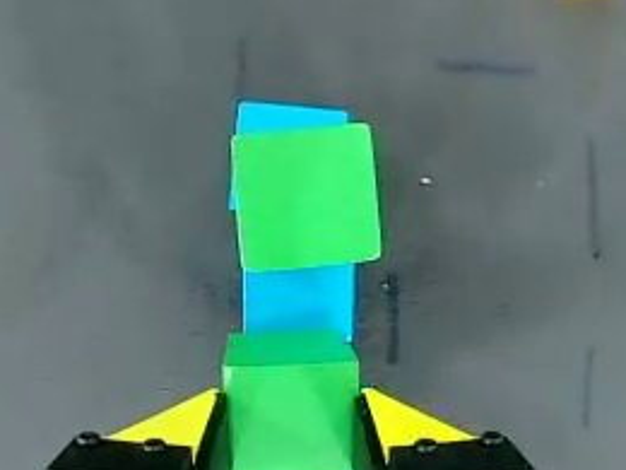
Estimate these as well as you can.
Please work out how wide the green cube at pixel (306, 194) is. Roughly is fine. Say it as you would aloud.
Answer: twenty-nine millimetres
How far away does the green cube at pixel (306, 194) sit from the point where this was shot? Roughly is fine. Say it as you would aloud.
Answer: one hundred six millimetres
